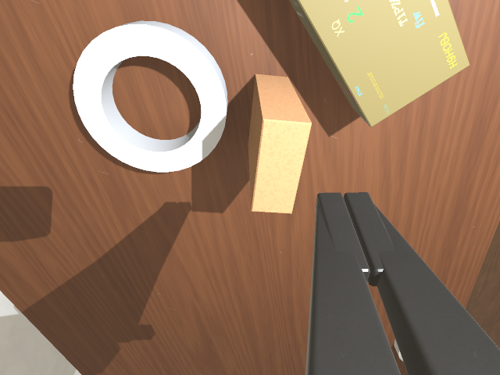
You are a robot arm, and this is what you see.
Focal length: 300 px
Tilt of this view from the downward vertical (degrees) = 34
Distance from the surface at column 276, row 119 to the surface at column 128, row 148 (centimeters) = 14.7
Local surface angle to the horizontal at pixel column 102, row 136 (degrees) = 0
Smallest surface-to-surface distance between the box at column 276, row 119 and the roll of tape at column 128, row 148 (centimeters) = 2.1
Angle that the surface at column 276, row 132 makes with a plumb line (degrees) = 90
